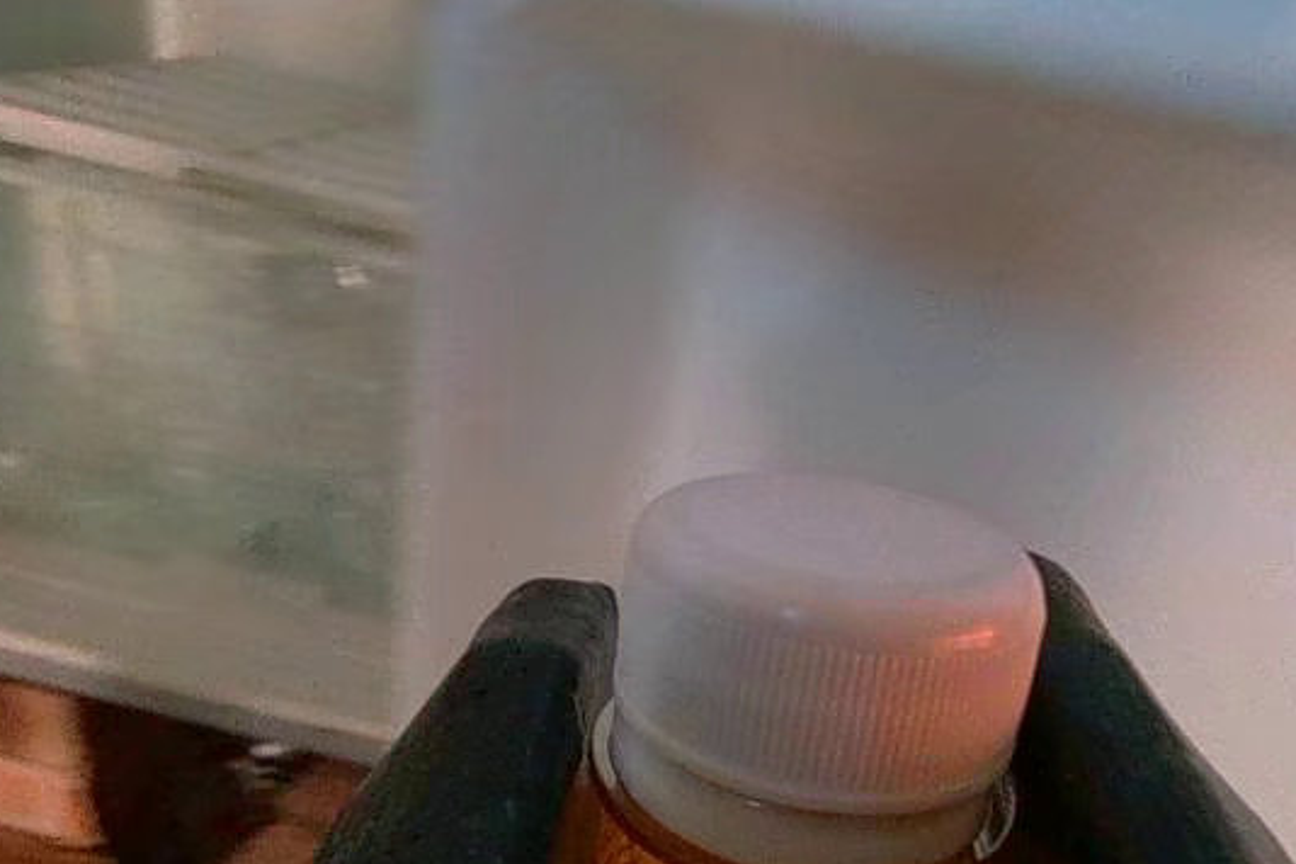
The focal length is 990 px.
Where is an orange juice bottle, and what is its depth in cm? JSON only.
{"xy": [806, 729], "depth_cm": 6.0}
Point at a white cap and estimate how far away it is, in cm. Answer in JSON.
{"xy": [833, 634], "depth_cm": 5.9}
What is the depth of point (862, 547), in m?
0.07
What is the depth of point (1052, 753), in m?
0.07
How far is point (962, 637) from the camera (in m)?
0.06
